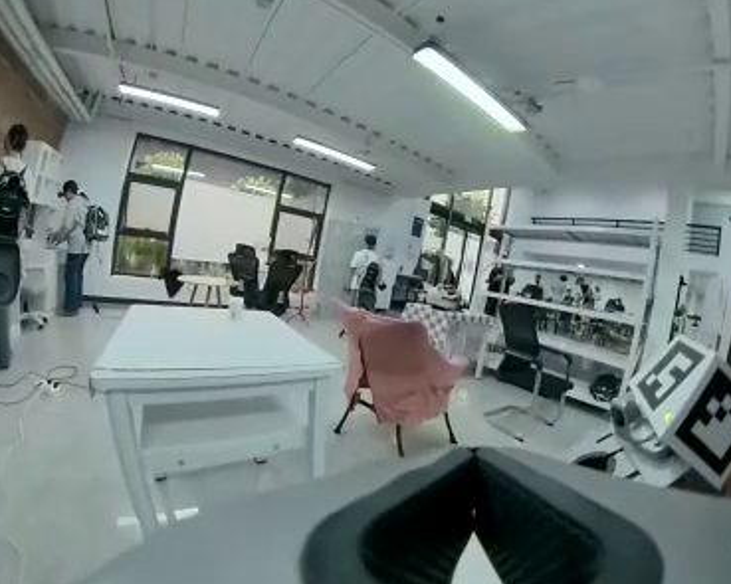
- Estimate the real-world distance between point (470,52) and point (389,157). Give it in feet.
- 7.2 ft.
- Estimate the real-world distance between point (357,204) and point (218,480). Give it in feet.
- 16.5 ft.
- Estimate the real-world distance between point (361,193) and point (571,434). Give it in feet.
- 16.8 ft.
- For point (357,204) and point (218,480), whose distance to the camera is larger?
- Point (357,204).
